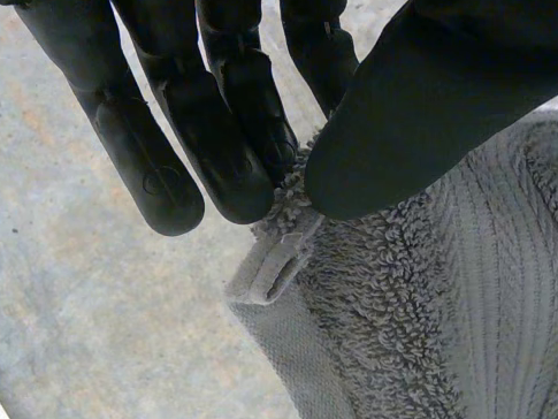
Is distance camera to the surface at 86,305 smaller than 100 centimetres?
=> yes
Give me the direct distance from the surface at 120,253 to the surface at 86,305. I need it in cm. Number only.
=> 8.2
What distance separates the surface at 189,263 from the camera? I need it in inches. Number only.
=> 25.3
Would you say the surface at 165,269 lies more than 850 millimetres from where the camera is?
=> no
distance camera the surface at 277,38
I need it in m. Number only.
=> 0.702
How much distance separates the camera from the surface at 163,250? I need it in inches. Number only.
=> 25.2
